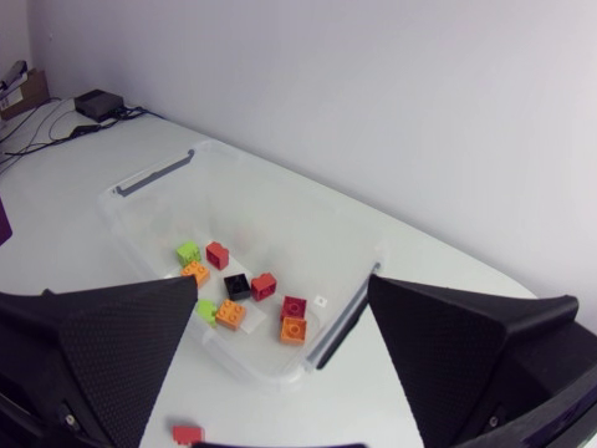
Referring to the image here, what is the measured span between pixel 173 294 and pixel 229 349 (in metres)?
0.115

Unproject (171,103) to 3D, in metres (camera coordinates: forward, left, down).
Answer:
(0.735, 0.383, -0.359)

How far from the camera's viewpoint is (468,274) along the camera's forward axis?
49.4 cm

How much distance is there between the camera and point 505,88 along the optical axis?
33.4cm

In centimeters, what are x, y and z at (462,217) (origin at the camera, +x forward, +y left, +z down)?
(51.6, -33.8, -1.0)

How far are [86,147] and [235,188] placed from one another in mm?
600

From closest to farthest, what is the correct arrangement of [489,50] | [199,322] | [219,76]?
[199,322], [489,50], [219,76]

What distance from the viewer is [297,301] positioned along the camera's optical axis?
0.386 meters

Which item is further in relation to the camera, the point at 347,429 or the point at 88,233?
the point at 88,233

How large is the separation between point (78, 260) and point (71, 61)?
127.0 cm

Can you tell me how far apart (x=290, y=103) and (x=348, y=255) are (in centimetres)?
39.2

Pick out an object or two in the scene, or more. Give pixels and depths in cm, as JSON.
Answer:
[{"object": "container", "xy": [271, 218], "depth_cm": 35.7}]

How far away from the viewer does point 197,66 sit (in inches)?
24.09

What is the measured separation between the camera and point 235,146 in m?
0.711

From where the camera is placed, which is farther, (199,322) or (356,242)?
(356,242)

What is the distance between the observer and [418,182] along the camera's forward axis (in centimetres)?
52.7

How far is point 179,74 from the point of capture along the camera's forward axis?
651 mm

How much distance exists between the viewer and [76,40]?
2.576ft
